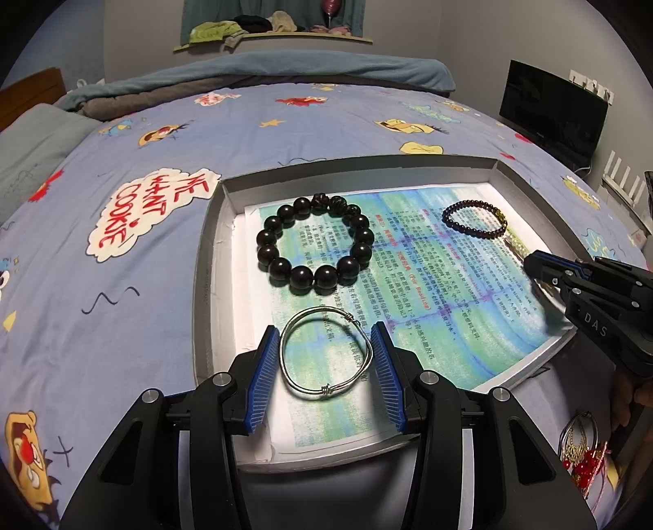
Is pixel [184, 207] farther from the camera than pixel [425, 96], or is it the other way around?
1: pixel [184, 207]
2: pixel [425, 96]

2

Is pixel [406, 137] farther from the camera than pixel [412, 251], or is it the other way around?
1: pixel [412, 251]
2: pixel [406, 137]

2

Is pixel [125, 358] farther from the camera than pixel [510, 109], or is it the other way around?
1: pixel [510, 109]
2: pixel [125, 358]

1

